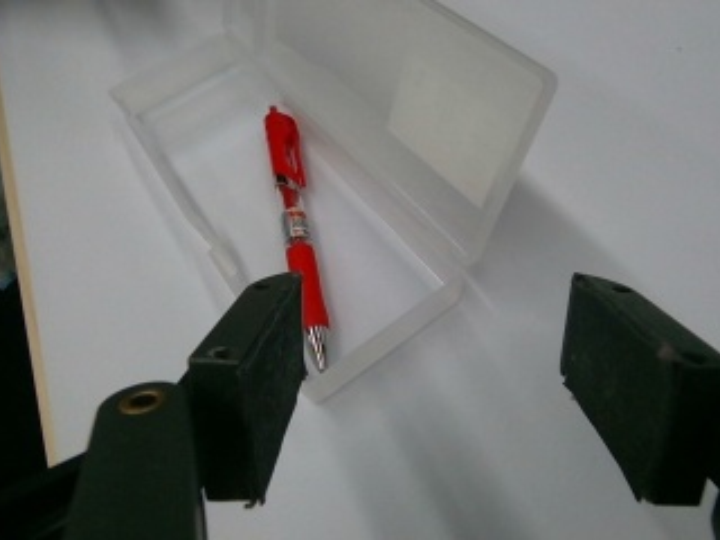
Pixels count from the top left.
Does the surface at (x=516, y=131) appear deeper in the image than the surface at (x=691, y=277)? no
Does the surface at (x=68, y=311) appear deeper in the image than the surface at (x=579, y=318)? yes
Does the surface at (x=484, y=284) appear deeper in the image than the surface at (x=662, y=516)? yes
